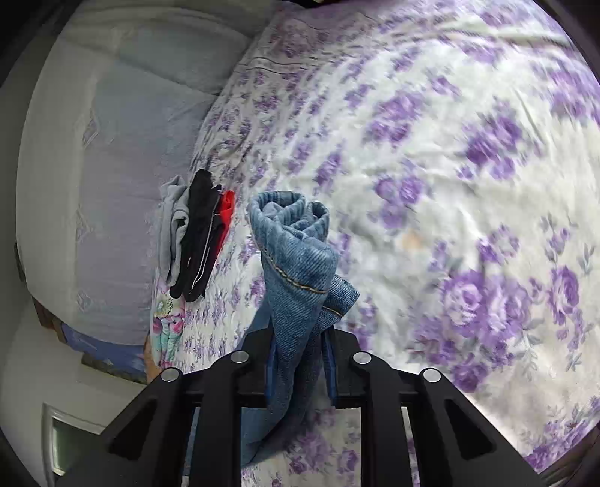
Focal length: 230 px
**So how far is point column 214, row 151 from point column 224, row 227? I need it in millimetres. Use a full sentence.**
distance from point column 214, row 151 to point column 224, row 227 is roughly 313 millimetres

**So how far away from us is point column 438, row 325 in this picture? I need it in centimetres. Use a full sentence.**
Point column 438, row 325 is at a depth of 9.6 centimetres.

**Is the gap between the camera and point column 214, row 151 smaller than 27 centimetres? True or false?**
false

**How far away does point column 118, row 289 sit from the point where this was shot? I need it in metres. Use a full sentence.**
Seen from the camera, point column 118, row 289 lies at a depth of 0.903 metres.

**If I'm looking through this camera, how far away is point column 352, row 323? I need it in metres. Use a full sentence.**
Relative to the camera, point column 352, row 323 sits at a depth of 0.147 metres.

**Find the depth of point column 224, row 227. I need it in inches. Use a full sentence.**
The camera sees point column 224, row 227 at a depth of 19.4 inches.

